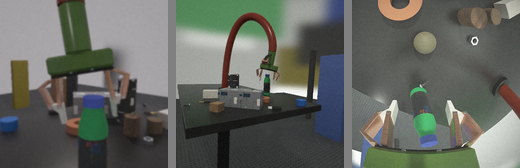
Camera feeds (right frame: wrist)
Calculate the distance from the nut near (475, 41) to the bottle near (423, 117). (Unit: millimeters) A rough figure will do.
199
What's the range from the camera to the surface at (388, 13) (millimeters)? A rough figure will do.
113
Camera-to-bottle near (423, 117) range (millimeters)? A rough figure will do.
167
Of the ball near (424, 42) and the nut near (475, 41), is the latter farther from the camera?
Yes
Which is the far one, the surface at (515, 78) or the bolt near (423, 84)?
surface at (515, 78)
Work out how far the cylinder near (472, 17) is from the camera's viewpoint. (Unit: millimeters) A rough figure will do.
130
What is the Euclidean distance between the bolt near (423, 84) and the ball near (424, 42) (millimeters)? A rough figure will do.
111
